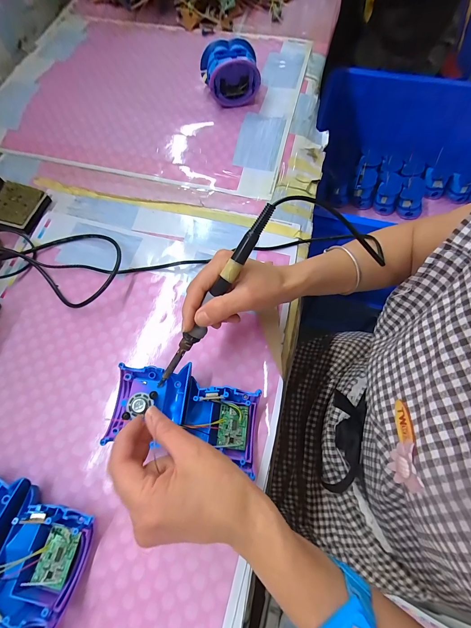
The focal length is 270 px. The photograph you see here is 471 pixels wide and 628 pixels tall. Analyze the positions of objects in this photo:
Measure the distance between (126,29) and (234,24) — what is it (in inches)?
9.03

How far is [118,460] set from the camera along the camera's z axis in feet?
0.643

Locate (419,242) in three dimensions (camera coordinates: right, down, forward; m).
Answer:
(0.218, -0.085, 0.322)

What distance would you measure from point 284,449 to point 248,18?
853 mm

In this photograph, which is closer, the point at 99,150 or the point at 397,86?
the point at 99,150

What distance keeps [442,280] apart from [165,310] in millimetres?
300

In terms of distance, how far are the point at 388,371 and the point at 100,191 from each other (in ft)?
1.544

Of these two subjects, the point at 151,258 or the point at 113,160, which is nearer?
the point at 151,258

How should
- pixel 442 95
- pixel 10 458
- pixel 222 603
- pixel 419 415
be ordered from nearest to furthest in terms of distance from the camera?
1. pixel 419 415
2. pixel 222 603
3. pixel 10 458
4. pixel 442 95

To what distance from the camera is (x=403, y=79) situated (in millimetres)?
676

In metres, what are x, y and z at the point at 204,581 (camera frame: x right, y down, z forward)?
(-0.029, 0.254, 0.259)

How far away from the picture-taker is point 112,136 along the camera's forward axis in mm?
460

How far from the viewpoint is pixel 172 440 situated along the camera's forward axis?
216 millimetres

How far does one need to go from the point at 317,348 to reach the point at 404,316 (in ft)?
0.872

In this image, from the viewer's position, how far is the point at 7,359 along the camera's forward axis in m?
0.343

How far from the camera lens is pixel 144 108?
18.34 inches

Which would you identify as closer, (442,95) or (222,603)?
(222,603)

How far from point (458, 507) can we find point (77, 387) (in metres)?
0.365

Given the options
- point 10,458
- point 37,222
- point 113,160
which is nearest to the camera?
point 10,458

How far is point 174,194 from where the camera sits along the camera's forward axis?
42.8 centimetres

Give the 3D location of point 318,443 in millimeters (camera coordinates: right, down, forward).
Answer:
(134, 209, 441)

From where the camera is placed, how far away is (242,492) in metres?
0.199

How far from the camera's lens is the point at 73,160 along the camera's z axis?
45.7 centimetres
